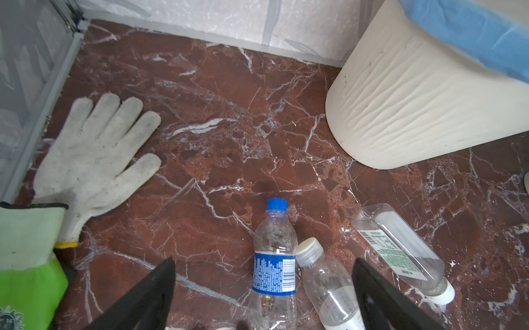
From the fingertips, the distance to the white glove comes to 309 millimeters.
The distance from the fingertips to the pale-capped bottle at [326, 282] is 195 millimeters.
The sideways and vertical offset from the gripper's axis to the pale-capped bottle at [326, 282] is 84 millimeters right and 152 millimeters down.
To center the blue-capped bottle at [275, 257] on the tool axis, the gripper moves 17 millimeters right and 117 millimeters down.
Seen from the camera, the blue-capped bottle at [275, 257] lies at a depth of 236 millimeters.
